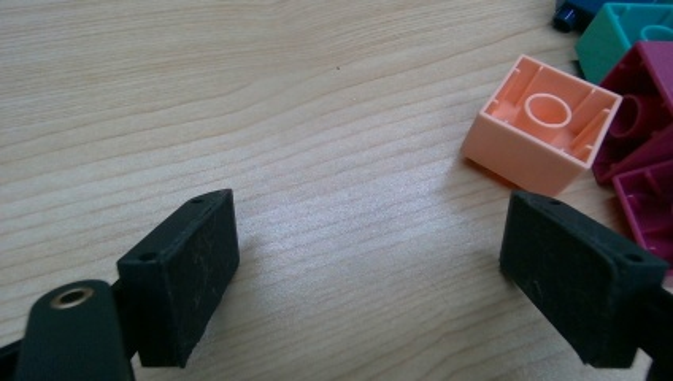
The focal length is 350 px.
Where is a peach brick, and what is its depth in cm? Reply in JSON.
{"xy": [546, 129], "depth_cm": 9.8}
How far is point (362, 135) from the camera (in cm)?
12.4
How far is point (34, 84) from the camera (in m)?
0.136
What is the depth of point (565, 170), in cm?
9.3
